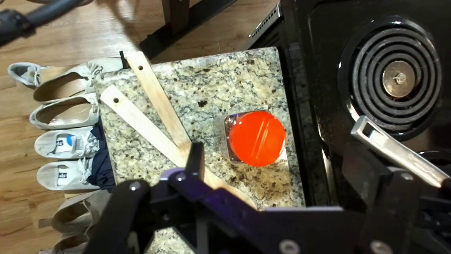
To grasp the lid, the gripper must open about 0.054 metres.
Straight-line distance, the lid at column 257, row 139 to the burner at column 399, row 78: 0.263 metres.
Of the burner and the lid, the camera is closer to the lid.
